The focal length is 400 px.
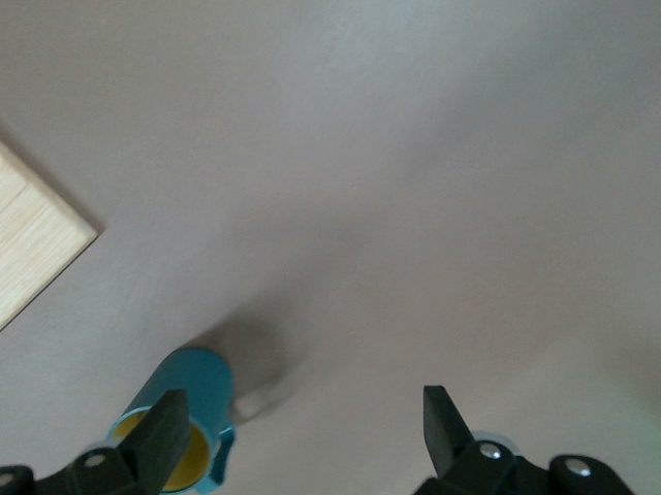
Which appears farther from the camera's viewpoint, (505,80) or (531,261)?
(531,261)

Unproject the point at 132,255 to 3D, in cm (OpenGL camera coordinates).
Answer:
(-17.7, -0.5, -35.1)

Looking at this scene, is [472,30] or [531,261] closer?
[472,30]

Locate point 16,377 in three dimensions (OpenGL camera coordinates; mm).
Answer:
(-299, -122, -374)

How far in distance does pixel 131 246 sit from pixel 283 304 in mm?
143

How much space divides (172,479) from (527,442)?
1.146ft

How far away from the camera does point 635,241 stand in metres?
0.37

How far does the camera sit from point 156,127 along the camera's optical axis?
1.069 feet

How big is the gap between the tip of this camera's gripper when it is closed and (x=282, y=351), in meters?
0.22

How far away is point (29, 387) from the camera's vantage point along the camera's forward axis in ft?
1.24

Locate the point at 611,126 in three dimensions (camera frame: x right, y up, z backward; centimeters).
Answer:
(24.0, 10.6, -34.1)

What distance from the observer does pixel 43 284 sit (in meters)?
0.34

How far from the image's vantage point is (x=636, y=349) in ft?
1.30

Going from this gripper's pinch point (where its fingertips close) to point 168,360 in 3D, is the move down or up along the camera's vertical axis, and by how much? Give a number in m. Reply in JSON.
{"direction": "down", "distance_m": 0.040}

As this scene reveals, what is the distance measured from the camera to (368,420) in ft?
1.32

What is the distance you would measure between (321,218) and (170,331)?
0.18 m

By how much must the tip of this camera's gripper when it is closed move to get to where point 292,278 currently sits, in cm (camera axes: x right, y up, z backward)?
(-2.6, 3.3, -19.9)

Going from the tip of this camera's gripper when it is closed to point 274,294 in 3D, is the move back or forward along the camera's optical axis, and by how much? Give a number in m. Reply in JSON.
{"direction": "forward", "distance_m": 0.202}

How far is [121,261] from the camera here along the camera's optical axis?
13.84 inches

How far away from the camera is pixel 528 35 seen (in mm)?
320

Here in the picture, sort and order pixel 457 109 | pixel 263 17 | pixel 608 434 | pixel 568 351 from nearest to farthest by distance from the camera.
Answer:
pixel 263 17, pixel 457 109, pixel 568 351, pixel 608 434

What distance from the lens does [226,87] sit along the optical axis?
0.32 meters

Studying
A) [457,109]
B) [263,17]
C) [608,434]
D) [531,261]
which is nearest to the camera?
[263,17]

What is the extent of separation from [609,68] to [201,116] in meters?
0.34

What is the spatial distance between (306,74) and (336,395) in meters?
0.30

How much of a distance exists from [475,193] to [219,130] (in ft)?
0.74

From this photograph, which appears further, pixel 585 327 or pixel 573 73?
pixel 585 327
